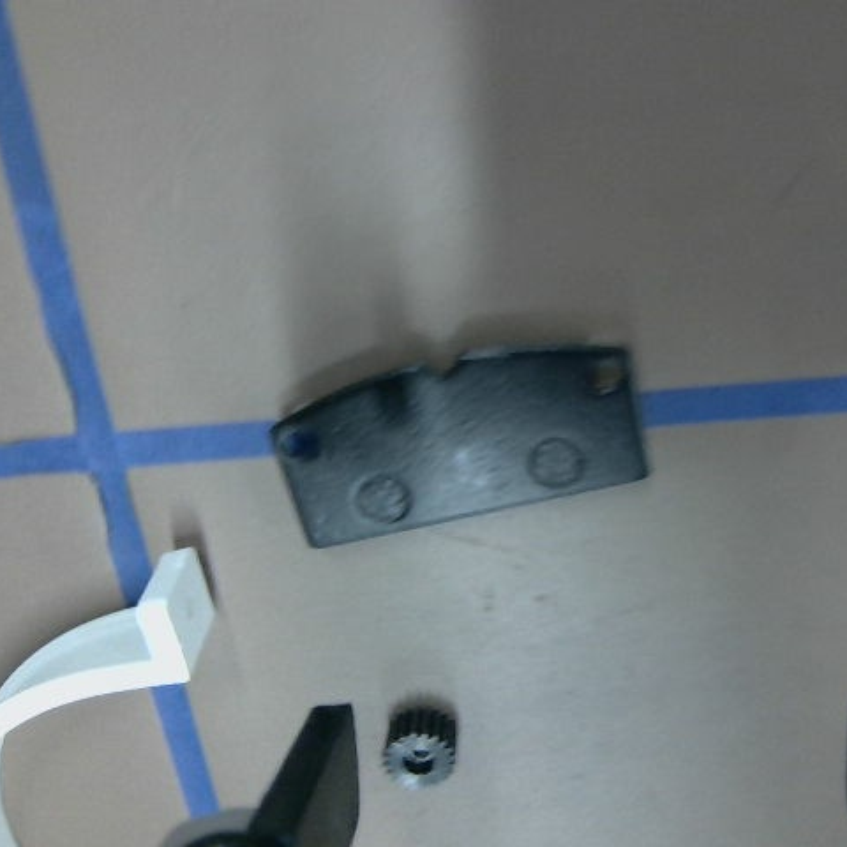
Q1. Quick one: depth of the gear at (420, 733) in cm? Format: JSON
A1. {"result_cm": 23.4}

Q2. What's the actual width across the gear at (420, 733) in cm? Format: JSON
A2. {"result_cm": 2.0}

